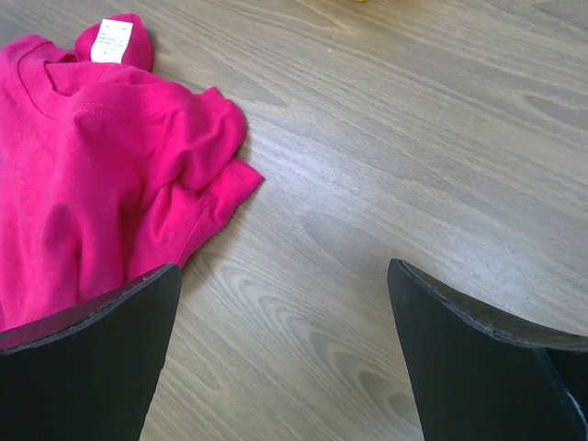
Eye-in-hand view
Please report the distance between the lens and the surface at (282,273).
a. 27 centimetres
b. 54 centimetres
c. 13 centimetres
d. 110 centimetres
a

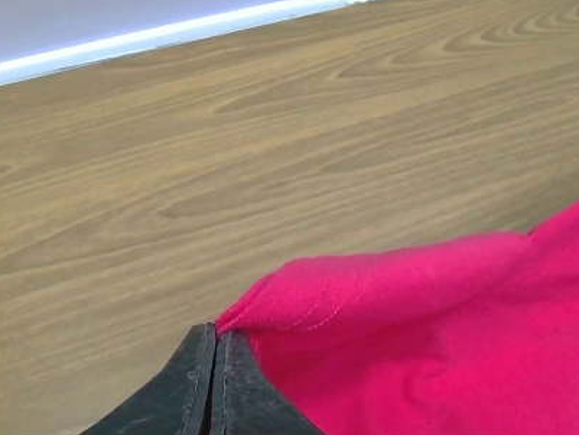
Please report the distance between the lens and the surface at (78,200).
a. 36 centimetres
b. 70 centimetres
a

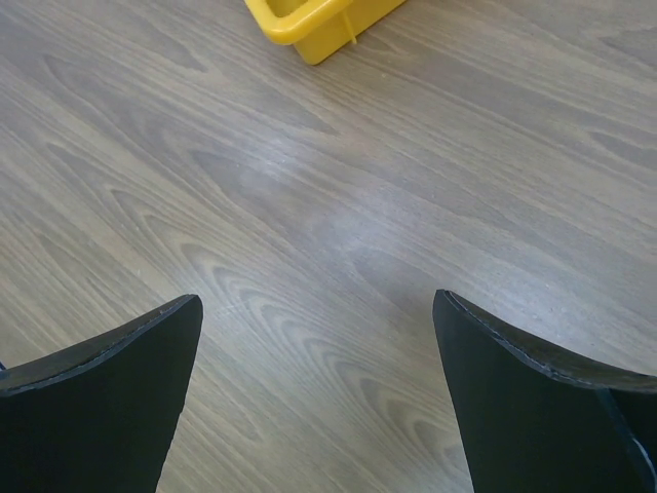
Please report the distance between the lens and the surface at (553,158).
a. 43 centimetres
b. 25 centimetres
b

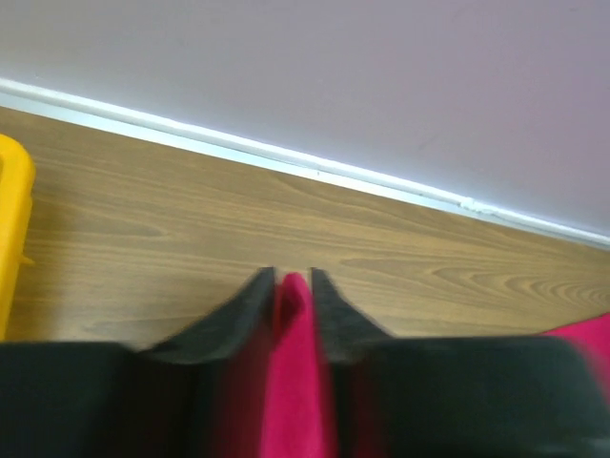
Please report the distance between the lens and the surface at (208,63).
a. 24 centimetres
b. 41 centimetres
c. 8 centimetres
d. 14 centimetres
a

